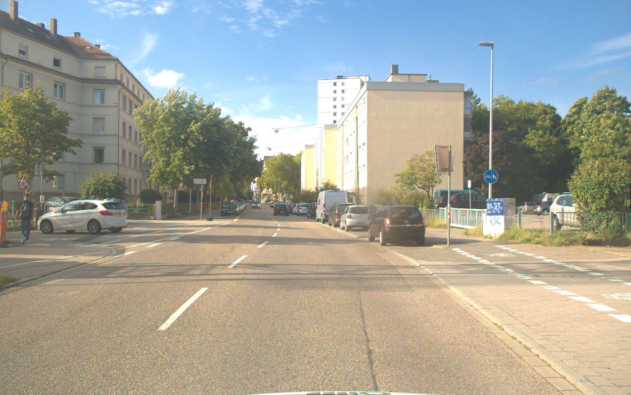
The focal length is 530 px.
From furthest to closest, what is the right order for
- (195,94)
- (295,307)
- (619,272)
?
(195,94), (619,272), (295,307)

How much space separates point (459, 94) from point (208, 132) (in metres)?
35.3

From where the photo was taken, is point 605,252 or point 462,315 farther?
point 605,252

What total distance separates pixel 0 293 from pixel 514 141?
64752 millimetres

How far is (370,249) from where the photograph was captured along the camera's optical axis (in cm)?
1825

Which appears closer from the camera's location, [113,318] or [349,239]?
[113,318]

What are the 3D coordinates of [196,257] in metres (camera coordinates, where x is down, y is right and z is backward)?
(1.67, -3.44, -14.73)

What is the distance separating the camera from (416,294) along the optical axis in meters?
8.82

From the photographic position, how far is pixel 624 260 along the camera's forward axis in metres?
13.8

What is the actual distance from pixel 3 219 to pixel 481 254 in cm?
1697

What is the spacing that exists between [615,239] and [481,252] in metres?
5.91

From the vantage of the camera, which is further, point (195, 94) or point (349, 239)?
point (195, 94)

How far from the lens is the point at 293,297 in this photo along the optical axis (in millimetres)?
8364

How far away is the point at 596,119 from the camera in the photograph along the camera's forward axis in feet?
219

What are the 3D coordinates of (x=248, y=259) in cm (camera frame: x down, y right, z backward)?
(166, -192, -1416)

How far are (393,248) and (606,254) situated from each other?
6.73 meters

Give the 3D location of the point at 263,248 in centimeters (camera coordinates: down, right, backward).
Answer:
(175, -193, -1794)

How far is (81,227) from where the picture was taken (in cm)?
2507

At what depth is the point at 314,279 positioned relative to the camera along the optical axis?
1045cm

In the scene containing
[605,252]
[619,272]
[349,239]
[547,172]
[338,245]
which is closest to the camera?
[619,272]

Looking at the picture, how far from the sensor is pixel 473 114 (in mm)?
74274

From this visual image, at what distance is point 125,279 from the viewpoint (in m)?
10.5

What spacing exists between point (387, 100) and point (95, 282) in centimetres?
5978
